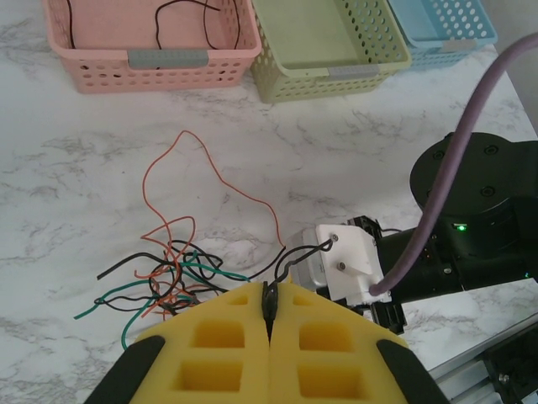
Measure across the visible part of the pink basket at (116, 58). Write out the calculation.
Actual size ≈ 20.4 cm
Edge pixels: (51, 46), (260, 46)
Apparent size = 260 - 51 = 209 px
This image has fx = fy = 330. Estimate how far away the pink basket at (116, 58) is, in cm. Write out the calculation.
Depth = focal length × actual size / apparent size = 330 × 20.4 / 209 = 32.2 cm
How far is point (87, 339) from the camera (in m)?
0.310
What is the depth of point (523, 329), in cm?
48.7
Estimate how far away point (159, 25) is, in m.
0.425
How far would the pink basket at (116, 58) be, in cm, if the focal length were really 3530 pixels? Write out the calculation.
Depth = focal length × actual size / apparent size = 3530 × 20.4 / 209 = 344.6 cm
